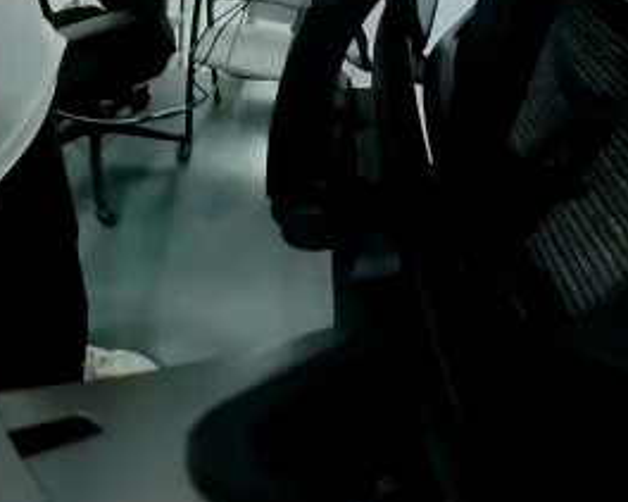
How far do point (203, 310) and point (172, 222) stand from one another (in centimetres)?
32.6

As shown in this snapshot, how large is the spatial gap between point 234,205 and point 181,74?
33.20 inches

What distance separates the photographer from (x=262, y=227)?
1284 mm

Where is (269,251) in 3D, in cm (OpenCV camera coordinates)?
(-14.1, 0.1, 123.7)

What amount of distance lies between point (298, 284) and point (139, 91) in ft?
3.46

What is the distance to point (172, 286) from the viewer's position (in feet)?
3.72

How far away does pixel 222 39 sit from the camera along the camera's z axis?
3.904 feet

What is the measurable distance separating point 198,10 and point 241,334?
1.01 meters

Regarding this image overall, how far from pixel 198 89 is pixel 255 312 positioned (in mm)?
1081

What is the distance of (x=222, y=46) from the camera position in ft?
3.81

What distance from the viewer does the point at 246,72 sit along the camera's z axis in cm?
113.9

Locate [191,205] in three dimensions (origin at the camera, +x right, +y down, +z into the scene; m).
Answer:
(-0.422, -0.140, 1.299)

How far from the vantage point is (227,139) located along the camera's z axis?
4.928ft

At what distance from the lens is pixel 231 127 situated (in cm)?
154.9

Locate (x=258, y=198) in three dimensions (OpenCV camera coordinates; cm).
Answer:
(-20.4, -18.1, 135.5)

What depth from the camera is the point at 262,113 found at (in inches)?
64.38

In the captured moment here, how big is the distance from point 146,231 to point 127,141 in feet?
1.47

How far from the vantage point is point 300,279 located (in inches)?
46.84
